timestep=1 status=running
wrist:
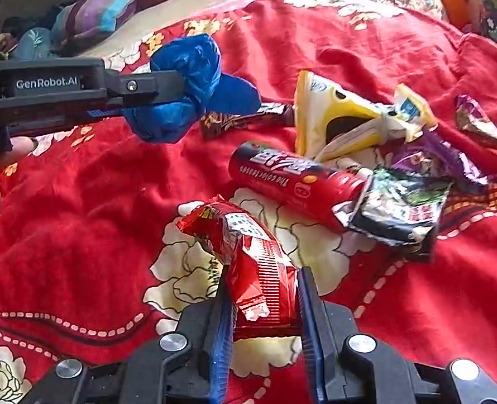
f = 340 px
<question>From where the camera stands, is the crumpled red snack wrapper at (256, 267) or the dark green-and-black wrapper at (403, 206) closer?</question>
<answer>The crumpled red snack wrapper.</answer>
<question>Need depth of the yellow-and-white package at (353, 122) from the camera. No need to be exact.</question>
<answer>9 in.</answer>
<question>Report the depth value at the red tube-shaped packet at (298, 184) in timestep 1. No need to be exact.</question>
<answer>8 in.</answer>
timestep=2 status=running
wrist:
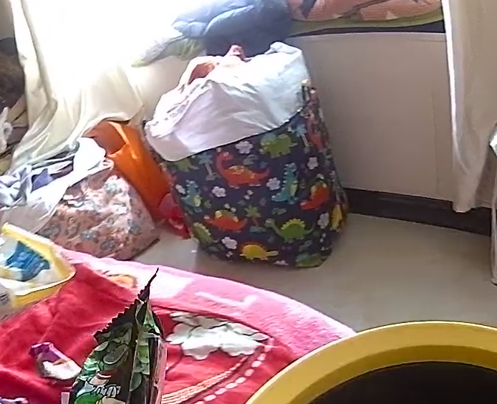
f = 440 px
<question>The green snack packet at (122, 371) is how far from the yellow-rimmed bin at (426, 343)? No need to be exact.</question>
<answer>9 in.</answer>
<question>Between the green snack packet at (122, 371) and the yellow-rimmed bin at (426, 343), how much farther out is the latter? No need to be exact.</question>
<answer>6 in.</answer>
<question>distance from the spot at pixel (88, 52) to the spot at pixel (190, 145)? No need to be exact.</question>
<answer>34 in.</answer>
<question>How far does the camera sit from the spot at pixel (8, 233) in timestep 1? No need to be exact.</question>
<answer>12 in.</answer>
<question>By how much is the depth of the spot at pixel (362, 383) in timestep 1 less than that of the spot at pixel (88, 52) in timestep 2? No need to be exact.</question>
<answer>64 in.</answer>
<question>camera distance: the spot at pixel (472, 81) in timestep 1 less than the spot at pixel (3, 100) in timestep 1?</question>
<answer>No.</answer>
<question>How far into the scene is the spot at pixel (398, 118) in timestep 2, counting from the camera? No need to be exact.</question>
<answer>53 in.</answer>
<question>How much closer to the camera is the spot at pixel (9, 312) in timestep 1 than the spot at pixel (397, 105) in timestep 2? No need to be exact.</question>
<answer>44 in.</answer>
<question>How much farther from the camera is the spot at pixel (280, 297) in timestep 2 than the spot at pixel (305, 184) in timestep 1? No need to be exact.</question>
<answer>8 in.</answer>
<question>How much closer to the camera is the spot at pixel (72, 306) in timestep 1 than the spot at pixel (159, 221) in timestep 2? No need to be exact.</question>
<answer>60 in.</answer>
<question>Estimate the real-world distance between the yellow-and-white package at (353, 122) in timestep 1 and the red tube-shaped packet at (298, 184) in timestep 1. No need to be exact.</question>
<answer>3 in.</answer>
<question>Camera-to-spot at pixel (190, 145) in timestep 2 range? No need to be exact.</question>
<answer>46 in.</answer>
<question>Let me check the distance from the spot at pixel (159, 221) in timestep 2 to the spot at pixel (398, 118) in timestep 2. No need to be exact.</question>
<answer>39 in.</answer>
